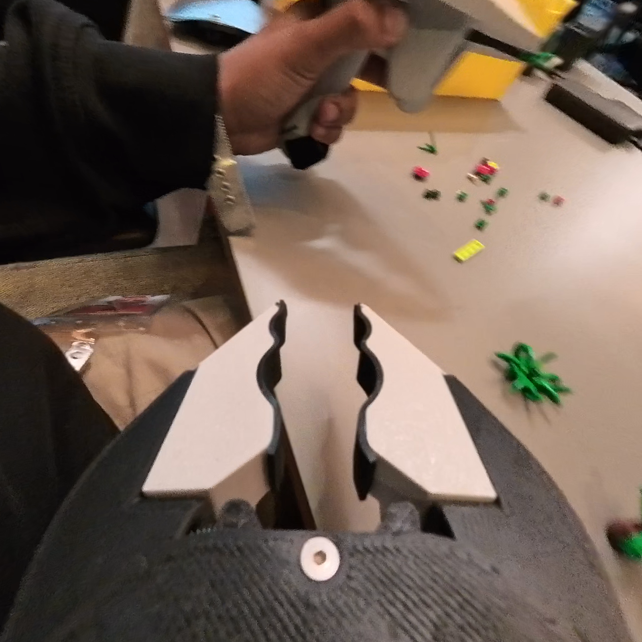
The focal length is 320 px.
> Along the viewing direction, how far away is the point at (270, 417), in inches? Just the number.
3.1
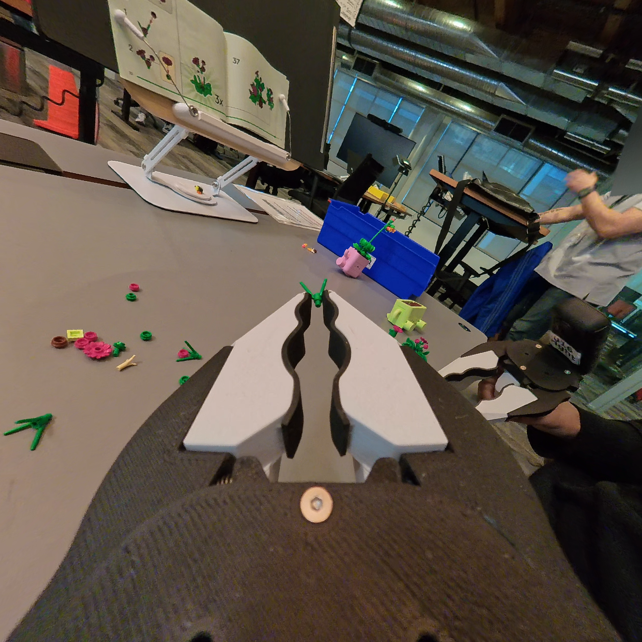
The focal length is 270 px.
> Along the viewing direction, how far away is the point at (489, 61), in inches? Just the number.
147.1
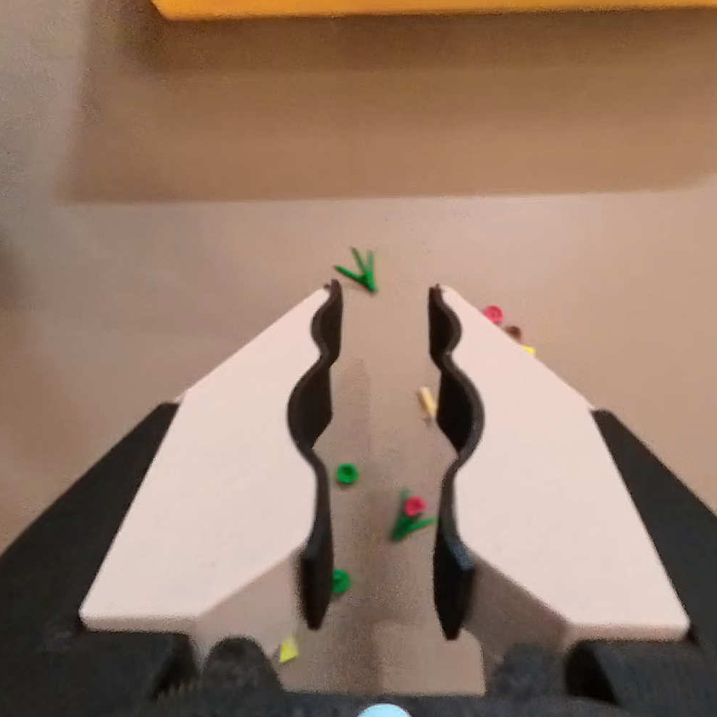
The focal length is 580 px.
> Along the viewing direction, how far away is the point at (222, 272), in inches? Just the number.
9.1
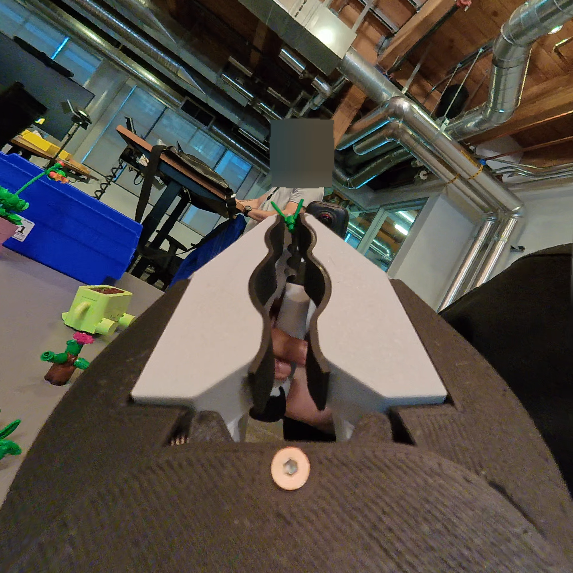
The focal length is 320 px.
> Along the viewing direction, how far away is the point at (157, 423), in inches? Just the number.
2.5
